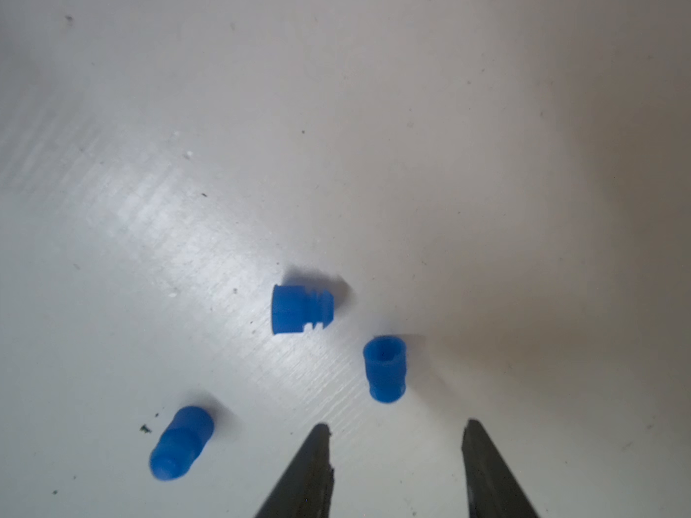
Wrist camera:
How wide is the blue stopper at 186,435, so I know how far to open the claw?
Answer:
1.5 cm
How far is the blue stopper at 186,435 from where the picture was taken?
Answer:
12.1 cm
